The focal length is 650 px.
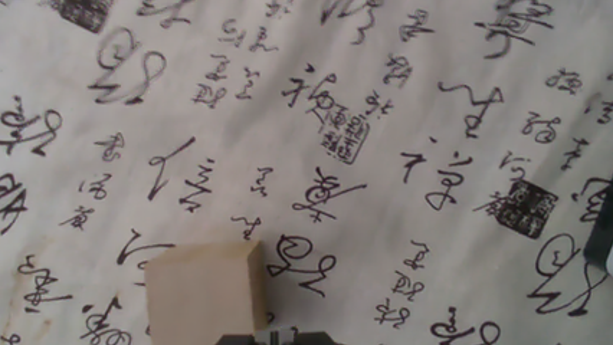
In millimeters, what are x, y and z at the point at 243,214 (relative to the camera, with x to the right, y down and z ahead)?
(-38, 26, 389)

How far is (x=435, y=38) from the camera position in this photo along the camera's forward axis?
38.0 centimetres

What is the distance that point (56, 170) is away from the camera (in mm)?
393

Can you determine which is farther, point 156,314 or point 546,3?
point 546,3

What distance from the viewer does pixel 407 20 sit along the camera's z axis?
1.248ft

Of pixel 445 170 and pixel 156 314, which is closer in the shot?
pixel 156 314

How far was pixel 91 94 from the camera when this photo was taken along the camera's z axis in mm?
389

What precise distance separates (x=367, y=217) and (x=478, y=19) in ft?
0.433

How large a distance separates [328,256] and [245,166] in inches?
2.90

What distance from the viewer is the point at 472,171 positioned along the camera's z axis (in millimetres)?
383

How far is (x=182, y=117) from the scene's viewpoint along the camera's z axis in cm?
38.6

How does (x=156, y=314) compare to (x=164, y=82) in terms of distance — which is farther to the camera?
(x=164, y=82)

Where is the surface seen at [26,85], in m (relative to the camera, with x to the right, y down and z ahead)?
(-0.170, -0.053, 0.391)

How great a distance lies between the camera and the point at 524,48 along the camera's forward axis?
1.244ft

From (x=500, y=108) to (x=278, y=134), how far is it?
130 millimetres

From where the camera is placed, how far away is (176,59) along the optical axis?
1.266ft

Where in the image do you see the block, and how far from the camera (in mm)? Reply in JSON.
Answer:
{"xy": [205, 292], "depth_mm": 340}

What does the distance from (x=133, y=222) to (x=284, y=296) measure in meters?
0.102
